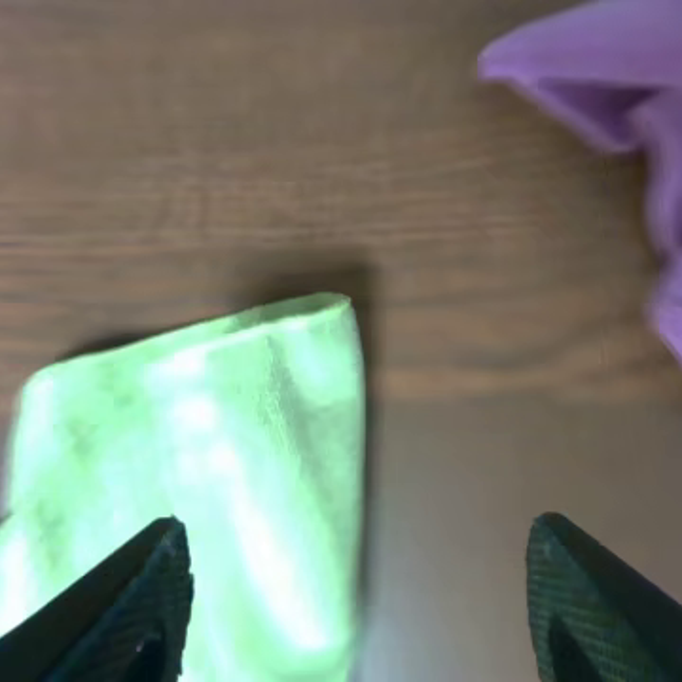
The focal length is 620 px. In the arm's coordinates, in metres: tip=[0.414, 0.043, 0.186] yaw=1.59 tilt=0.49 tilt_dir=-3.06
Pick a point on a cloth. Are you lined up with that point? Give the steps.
Cloth: pixel (194, 427)
Spot straight below the gripper: (366, 437)
Error right in the picture ≈ -0.085 m
Error up in the picture ≈ 0.004 m
Picture right, in the arm's axes = (cos(yaw), sin(yaw)) = (cos(1.59), sin(1.59)) = (-0.019, 1.000)
Picture up, in the arm's axes = (-sin(yaw), cos(yaw)) = (-1.000, -0.019)
Move = error right × picture right + error up × picture up = -0.085 × (-0.019, 1.000) + 0.004 × (-1.000, -0.019) = (-0.002, -0.085) m
Goal = tip + move = (0.414, 0.043) + (-0.002, -0.085) = (0.412, -0.042) m
Length of the move = √((-0.002)² + (-0.085)²) = 0.085 m
Lined up (within 0.02 m)? 0.085 ≥ 0.02, so no
